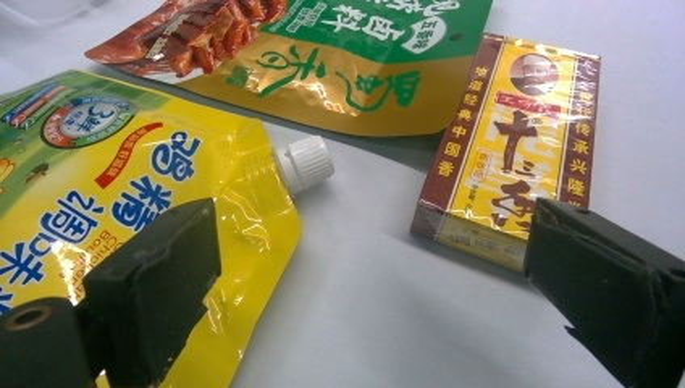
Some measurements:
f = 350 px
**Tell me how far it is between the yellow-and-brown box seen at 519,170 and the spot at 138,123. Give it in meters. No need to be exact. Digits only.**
0.17

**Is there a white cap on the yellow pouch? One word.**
Yes

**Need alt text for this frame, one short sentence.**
Packaged food seasonings with Chinese labels lie on a white surface between two black gripper fingers.

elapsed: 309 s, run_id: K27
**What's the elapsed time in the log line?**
309 s

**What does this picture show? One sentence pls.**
A gripper's view of a yellow spouted pouch, a green and gold packet with food pictured on it, and a small yellow-and-brown box on a white surface.

